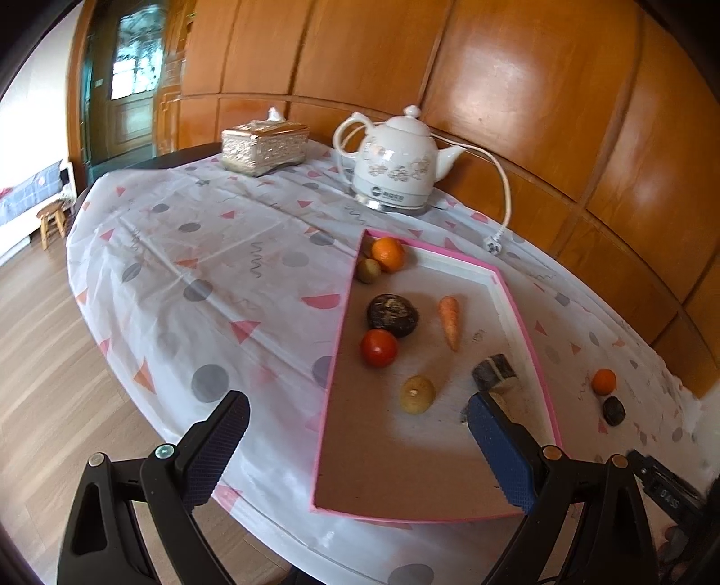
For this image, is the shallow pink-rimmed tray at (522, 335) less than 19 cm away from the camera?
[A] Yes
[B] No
[B]
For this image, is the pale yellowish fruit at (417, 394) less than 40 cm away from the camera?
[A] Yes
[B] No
[A]
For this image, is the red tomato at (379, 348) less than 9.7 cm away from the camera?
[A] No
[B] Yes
[A]
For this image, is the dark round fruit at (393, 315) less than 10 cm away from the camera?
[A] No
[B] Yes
[A]
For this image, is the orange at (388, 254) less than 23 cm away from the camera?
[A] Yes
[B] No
[B]
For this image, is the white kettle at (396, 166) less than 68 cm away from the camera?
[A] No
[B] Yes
[B]
